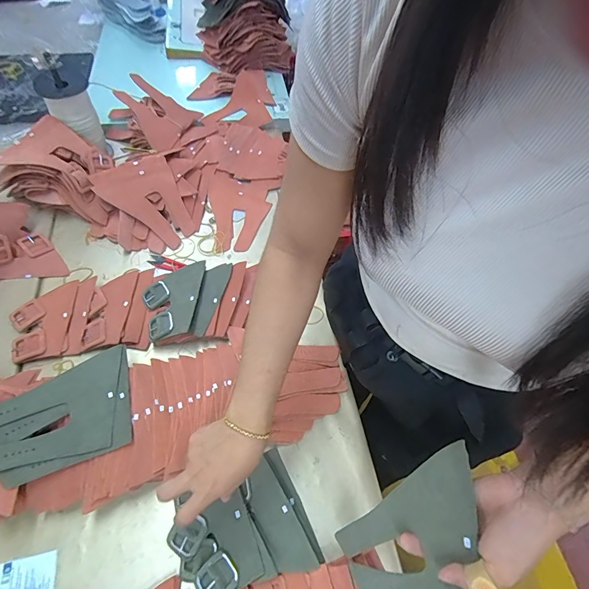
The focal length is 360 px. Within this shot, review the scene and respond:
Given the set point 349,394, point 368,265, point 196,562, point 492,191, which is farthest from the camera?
point 349,394

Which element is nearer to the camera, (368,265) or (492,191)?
(492,191)

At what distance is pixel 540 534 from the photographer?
0.961ft

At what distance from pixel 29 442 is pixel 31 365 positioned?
165 millimetres

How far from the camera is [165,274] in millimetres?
666

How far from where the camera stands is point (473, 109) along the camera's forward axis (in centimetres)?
18.3

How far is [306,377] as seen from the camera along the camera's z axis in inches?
22.64

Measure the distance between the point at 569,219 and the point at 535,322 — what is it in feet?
0.229

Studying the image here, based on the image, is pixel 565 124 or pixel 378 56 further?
pixel 378 56

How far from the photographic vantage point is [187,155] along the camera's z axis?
0.828 m

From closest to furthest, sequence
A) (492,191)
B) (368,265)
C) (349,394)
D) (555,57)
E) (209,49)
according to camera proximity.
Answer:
(555,57) → (492,191) → (368,265) → (349,394) → (209,49)

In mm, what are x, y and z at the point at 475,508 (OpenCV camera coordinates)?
(171, 202, 338)

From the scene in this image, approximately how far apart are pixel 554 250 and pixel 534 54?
9.7cm

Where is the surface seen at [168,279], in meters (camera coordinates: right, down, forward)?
(-0.226, -0.027, 0.645)

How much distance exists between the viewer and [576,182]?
0.174m

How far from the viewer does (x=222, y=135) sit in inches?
34.72

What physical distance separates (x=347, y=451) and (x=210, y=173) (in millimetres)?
641

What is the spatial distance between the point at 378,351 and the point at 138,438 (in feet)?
1.107

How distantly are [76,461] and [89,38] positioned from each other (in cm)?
130.6

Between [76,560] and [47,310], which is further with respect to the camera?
[47,310]

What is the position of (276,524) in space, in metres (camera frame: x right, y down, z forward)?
(-0.024, 0.299, 0.467)

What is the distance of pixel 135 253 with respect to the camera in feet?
2.337

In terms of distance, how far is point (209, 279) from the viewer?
64.8 cm
